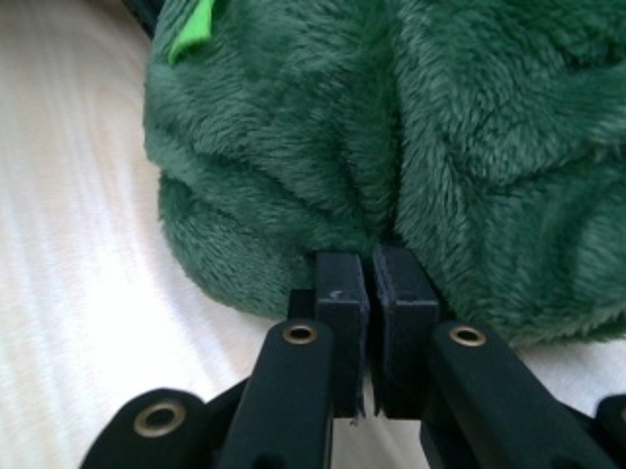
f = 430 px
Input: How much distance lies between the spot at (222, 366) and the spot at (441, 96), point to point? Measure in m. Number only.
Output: 0.085
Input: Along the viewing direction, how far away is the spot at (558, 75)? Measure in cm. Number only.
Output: 8.3
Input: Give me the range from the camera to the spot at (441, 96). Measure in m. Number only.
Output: 0.088
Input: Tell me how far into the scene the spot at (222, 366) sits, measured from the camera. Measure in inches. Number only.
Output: 4.5
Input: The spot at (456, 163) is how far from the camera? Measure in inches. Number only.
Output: 3.6
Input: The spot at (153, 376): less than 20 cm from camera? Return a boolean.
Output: true
